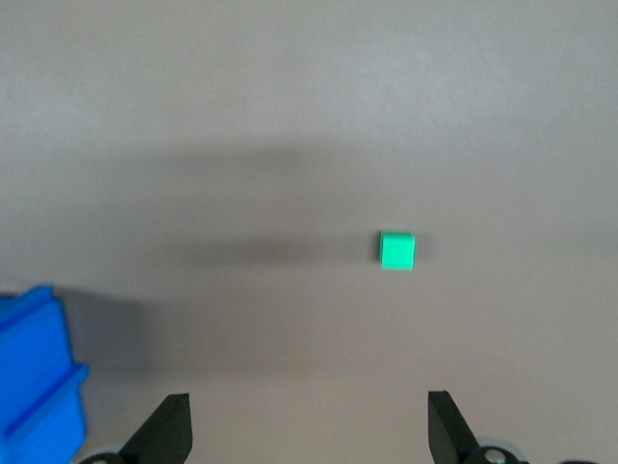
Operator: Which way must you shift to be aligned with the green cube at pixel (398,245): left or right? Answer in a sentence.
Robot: Relative to my fingers, the green cube at pixel (398,245) is on my right.
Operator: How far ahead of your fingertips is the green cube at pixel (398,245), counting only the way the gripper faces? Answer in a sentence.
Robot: Looking down the gripper's axis, the fingertips are behind the green cube at pixel (398,245) by 11.7 in.
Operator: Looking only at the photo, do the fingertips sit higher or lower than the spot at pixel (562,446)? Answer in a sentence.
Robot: In the photo, the fingertips appear higher than the spot at pixel (562,446).
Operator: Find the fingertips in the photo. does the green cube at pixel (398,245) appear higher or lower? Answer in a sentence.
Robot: The green cube at pixel (398,245) is higher in the photo.
